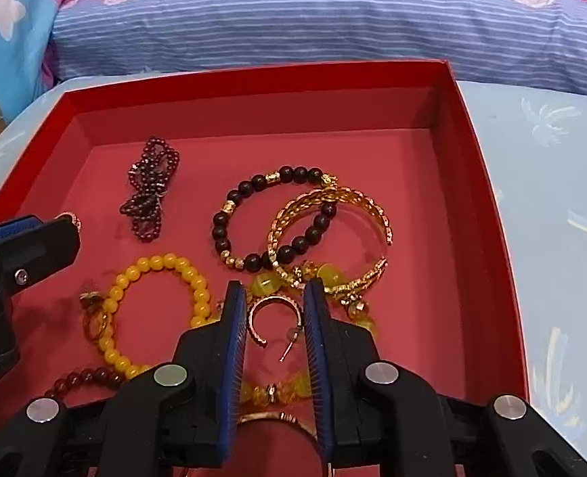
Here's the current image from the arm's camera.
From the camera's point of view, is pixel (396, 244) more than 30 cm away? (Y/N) N
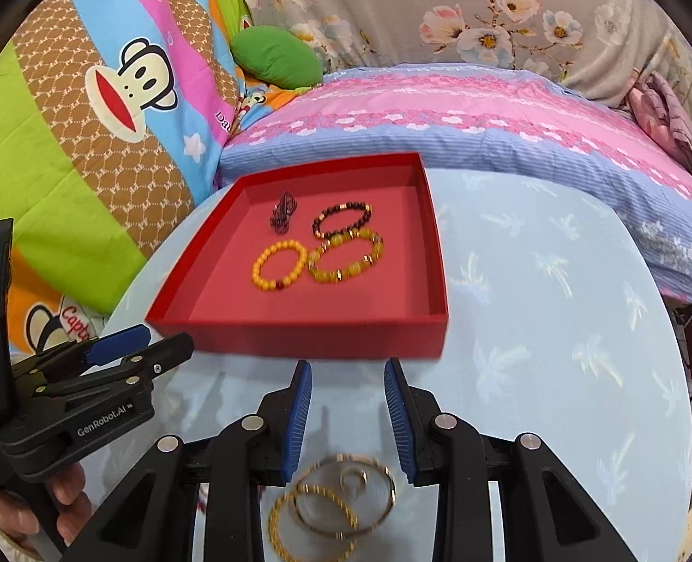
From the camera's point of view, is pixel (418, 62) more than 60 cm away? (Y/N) Y
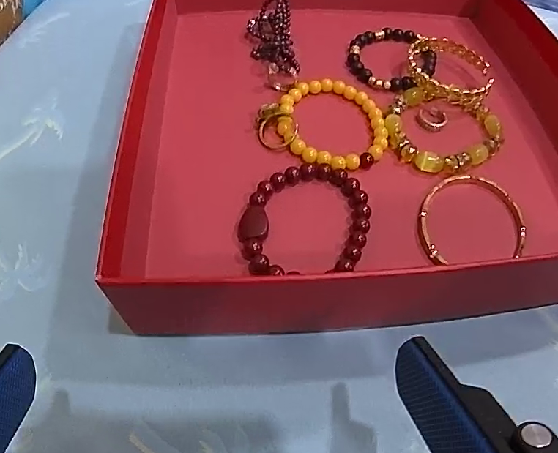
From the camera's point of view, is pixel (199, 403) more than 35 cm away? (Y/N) N
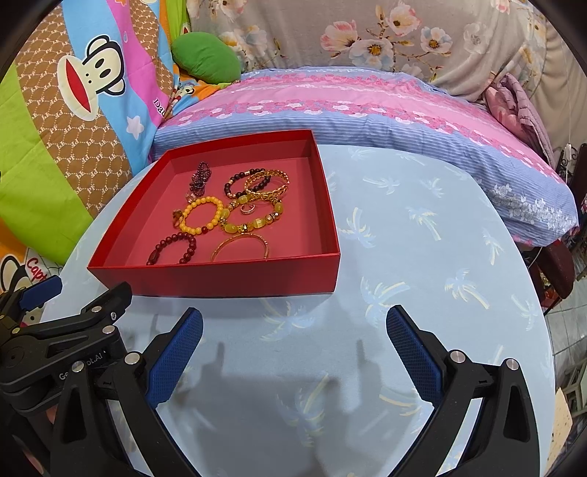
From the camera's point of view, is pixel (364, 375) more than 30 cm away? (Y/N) N
